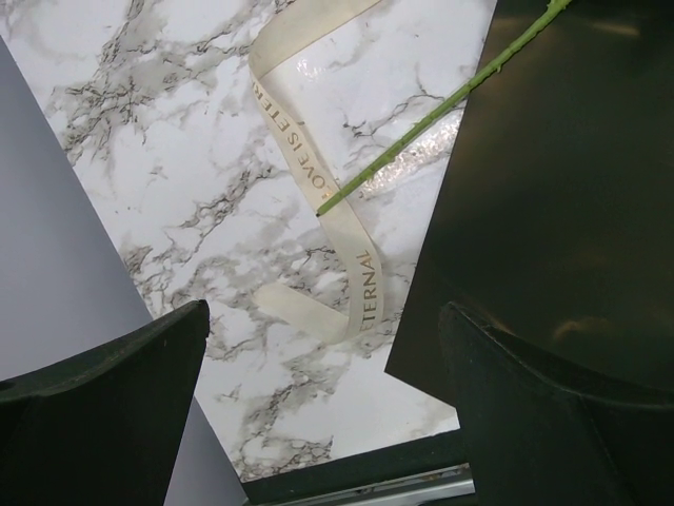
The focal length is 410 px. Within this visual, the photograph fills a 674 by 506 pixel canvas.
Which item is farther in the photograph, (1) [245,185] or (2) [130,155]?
(2) [130,155]

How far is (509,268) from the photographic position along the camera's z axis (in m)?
0.250

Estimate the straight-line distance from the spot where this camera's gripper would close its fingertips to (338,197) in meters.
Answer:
0.143

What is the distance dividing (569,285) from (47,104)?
0.444m

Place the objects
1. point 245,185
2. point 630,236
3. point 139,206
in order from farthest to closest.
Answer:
point 139,206, point 245,185, point 630,236

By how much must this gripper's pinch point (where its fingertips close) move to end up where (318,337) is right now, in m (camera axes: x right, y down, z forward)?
(-0.010, 0.042, 0.164)

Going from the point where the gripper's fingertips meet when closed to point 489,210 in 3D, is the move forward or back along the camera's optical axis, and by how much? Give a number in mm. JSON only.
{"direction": "forward", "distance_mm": 98}

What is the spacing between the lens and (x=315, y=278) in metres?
0.303

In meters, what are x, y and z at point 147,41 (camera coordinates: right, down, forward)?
(-0.147, -0.166, 0.314)

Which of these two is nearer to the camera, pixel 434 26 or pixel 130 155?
pixel 434 26

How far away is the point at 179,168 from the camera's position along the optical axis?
32.8cm

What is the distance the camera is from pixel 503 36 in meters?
0.224

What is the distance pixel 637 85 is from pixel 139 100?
1.106 ft

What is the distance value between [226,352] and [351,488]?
0.157 meters

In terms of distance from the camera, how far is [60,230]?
368 mm

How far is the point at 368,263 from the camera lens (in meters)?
0.284

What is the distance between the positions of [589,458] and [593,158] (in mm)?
206

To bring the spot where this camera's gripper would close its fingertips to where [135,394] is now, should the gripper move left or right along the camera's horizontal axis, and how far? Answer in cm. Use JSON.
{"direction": "left", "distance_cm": 4.2}

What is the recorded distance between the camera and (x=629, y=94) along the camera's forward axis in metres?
0.209

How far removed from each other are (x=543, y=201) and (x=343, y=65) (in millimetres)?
148

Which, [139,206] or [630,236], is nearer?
[630,236]

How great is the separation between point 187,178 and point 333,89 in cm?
13.9

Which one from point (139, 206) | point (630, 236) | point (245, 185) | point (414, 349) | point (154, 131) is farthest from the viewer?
point (139, 206)

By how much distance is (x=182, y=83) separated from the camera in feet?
1.017

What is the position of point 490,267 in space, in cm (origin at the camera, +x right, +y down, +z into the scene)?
(9.3, 0.6, 25.4)

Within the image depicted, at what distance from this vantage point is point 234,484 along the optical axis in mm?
403

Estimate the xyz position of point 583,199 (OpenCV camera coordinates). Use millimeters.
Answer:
(136, -32, 227)
